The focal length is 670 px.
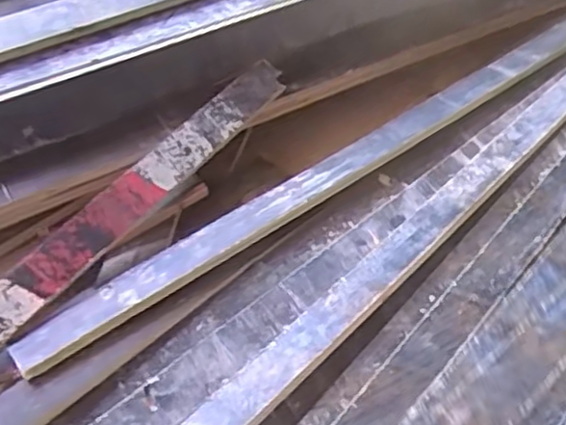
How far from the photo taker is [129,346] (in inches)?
27.32

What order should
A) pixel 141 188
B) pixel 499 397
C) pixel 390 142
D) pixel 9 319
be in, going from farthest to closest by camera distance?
pixel 390 142, pixel 141 188, pixel 9 319, pixel 499 397

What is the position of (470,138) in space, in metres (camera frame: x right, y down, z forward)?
(0.251, -0.099, 0.872)

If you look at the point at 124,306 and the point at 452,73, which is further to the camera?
the point at 452,73

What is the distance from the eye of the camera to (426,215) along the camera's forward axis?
2.554 feet

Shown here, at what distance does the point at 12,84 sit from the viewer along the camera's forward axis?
31.94 inches

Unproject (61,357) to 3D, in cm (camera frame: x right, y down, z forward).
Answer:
(-20.8, 13.7, 67.4)

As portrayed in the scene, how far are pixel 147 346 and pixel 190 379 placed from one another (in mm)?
67

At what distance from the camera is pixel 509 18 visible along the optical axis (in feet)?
3.29

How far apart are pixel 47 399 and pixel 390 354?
12.75 inches

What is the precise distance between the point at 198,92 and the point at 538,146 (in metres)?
0.44

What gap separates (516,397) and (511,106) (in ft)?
1.69

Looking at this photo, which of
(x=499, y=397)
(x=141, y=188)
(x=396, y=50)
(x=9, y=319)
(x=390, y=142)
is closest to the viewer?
(x=499, y=397)

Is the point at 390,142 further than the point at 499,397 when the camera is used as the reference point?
Yes

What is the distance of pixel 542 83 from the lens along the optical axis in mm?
936

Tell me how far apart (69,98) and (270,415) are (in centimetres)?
42.8

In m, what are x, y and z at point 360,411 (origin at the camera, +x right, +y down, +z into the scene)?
(0.074, 0.183, 0.623)

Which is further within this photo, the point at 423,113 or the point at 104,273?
the point at 423,113

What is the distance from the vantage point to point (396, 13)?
0.96m

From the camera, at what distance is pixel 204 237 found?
2.495ft

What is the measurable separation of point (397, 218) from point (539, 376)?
29.8 centimetres

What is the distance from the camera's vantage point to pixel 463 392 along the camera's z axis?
519 mm

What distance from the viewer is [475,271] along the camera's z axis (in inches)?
28.34
